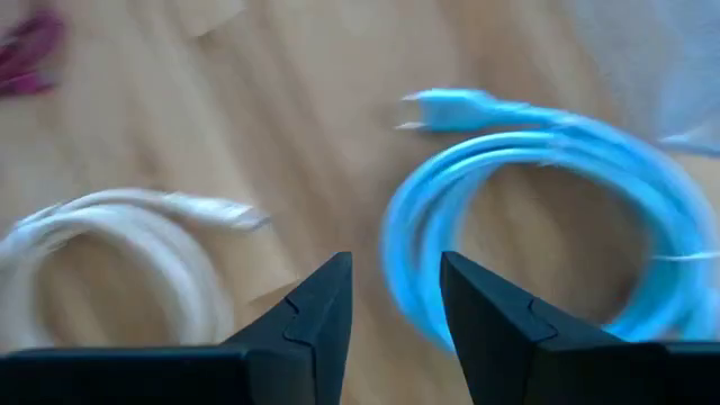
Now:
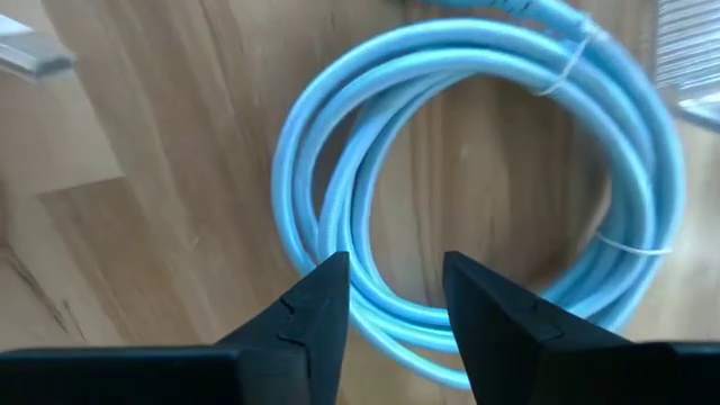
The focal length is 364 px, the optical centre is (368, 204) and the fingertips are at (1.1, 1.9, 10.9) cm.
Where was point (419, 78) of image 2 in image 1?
[464, 176]
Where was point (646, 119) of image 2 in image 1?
[639, 160]
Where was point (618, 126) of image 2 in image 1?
[619, 169]
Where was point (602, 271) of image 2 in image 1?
[663, 286]
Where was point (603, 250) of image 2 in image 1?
[656, 267]
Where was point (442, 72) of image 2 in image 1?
[478, 169]
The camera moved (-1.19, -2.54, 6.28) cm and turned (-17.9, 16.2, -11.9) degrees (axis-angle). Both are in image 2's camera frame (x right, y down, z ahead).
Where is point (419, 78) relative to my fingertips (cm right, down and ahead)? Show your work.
Match in image 1: (464, 176)
Lens distortion: small
Without the rotation = (464, 176) rotated by (17.9, -16.2, 11.9) degrees = (378, 69)
Disparity in x = 378 - 419 = -41 px
Pixels from centre = 378 - 368 = 10 px
Depth = (focal length · move right - pixels from centre · move ahead) / disparity = (364 · (-1.19) - 10 · 6.28) / (-41) = (-433.16 - 62.8) / (-41) = -495.96 / (-41) = 12.1 cm
Right of the camera = (x - centre x) · depth / focal length = (419 - 368) · 12.1 / 364 = 1.7 cm
Down from the camera = (y - centre y) · depth / focal length = (78 - 204) · 12.1 / 364 = -4.2 cm
Offset = (right, down, depth) - fingertips = (1.7, -4.2, 12.1) - (1.1, 1.9, 10.9) = (0.6, -6.1, 1.2) cm
Is that point where the fingertips would close? no
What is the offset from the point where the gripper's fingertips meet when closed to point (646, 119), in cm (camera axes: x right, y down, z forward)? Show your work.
Match in image 1: (639, 160)
Lens distortion: small
Without the rotation = (639, 160) rotated by (17.9, -16.2, 11.9) degrees = (529, 97)
Disparity in x = 529 - 646 = -117 px
Pixels from centre = 529 - 368 = 161 px
Depth = (focal length · move right - pixels from centre · move ahead) / disparity = (364 · (-1.19) - 161 · 6.28) / (-117) = (-433.16 - 1011.08) / (-117) = -1444.24 / (-117) = 12.3 cm
Right of the camera = (x - centre x) · depth / focal length = (646 - 368) · 12.3 / 364 = 9.4 cm
Down from the camera = (y - centre y) · depth / focal length = (119 - 204) · 12.3 / 364 = -2.9 cm
Offset = (right, down, depth) - fingertips = (9.4, -2.9, 12.3) - (1.1, 1.9, 10.9) = (8.3, -4.8, 1.4) cm
Is that point where the fingertips would close? no
